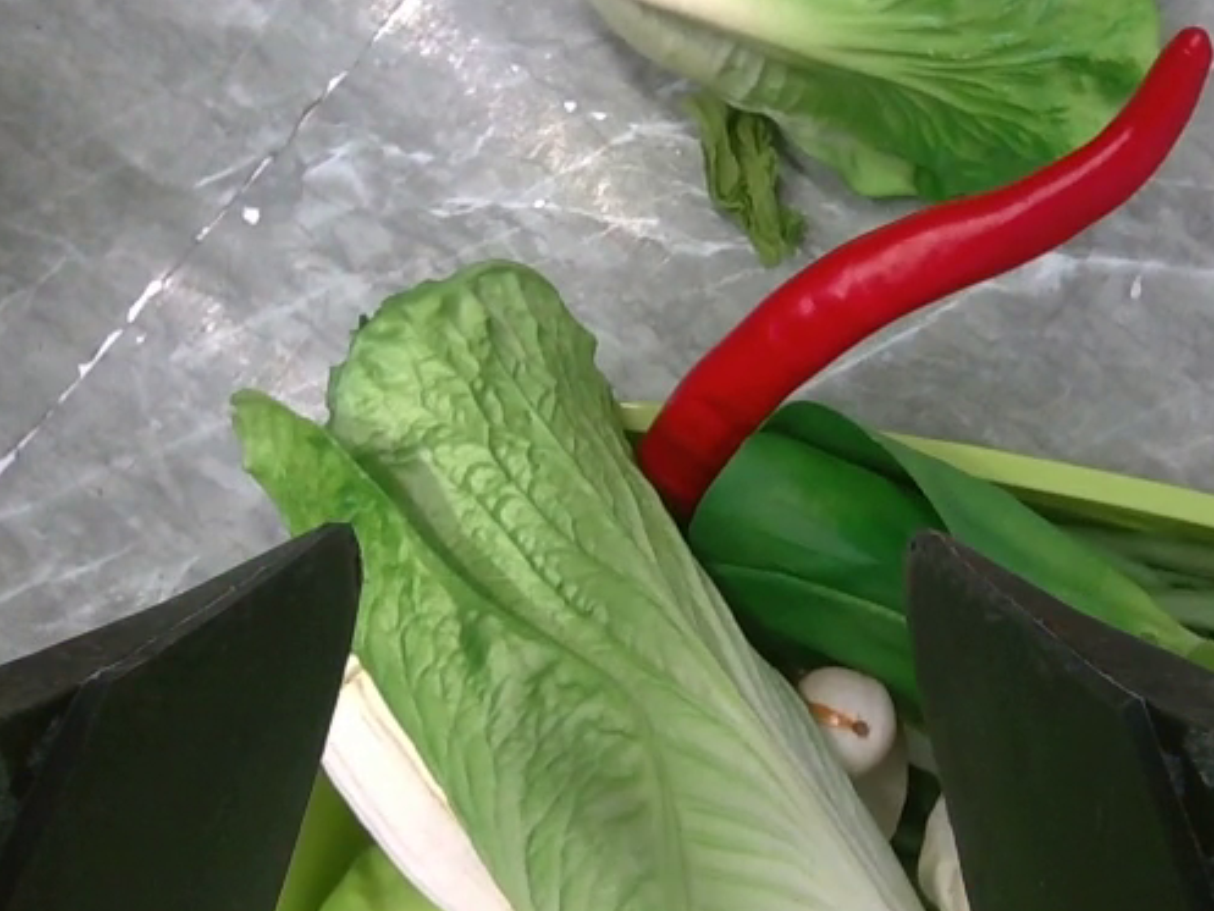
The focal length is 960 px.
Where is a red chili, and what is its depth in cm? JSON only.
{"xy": [912, 269], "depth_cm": 20.5}
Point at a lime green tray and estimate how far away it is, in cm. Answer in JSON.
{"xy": [1132, 497], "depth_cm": 25.5}
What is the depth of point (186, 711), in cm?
9.8
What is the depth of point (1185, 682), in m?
0.086
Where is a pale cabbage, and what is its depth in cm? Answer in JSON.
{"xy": [594, 760], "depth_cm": 19.3}
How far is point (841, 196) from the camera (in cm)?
33.5
